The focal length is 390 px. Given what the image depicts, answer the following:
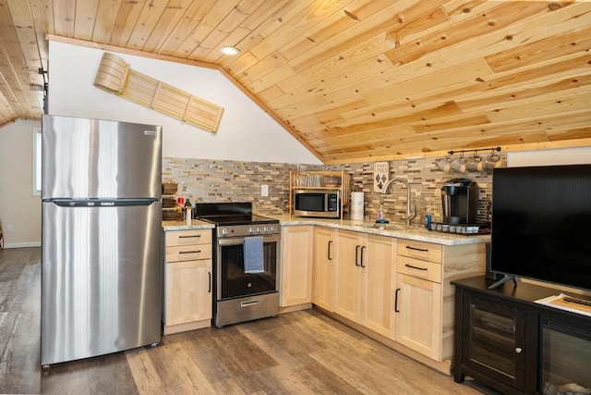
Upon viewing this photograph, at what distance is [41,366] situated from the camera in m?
2.64

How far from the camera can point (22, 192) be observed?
23.1 ft

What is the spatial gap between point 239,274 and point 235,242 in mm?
297

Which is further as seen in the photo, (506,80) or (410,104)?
(410,104)

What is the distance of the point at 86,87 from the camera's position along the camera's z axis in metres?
3.39

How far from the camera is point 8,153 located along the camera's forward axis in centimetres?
690

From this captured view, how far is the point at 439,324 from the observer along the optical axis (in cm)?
260

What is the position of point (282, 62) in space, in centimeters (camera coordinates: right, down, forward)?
(-12, -117, 335)

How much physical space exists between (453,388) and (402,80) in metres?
2.09

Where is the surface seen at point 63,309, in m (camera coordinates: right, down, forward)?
(-1.58, 0.76, 2.64)

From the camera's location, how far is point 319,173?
4.35 m

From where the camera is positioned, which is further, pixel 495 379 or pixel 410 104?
pixel 410 104

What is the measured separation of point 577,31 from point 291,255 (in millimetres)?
2687

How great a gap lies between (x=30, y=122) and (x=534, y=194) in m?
8.03

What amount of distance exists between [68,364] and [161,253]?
975 mm

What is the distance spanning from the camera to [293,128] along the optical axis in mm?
4402

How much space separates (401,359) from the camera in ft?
9.30

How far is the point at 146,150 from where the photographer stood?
2.87 metres

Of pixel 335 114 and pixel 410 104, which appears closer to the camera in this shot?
pixel 410 104

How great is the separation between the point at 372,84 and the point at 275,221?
1.48m

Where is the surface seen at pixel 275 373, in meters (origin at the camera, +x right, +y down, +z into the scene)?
(-0.13, 1.18, 2.60)

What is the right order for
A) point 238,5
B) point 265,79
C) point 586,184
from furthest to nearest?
point 265,79
point 238,5
point 586,184

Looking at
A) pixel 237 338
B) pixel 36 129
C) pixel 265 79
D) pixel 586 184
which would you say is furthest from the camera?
pixel 36 129
